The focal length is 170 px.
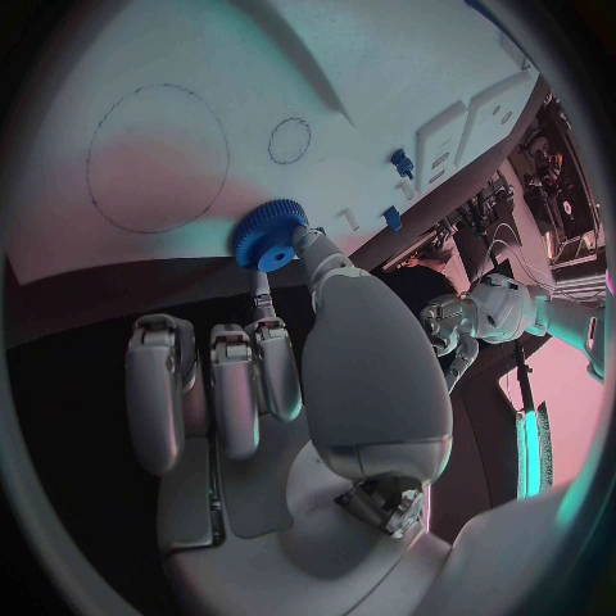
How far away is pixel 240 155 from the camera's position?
67 mm

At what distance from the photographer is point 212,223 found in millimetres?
94

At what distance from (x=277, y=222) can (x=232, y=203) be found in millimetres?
34

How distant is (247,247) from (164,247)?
0.056 meters

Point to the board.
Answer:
(256, 91)

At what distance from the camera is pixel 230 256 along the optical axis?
13.5 centimetres

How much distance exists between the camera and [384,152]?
10.4 cm

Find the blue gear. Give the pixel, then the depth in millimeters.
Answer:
[271,235], 118 millimeters

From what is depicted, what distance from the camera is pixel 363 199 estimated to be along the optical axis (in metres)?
0.159

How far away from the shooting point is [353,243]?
0.862 ft

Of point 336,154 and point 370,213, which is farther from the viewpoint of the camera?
point 370,213

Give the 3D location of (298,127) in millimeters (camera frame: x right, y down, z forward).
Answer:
(-2, -71, 67)

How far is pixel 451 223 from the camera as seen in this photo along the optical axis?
965mm

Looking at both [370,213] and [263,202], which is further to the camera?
[370,213]

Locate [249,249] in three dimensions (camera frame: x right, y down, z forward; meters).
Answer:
(-0.039, -0.034, 0.121)

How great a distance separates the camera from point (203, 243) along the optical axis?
103 millimetres

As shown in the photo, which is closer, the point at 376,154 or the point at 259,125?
the point at 259,125

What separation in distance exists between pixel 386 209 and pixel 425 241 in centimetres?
153.5

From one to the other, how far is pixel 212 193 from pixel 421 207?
346mm
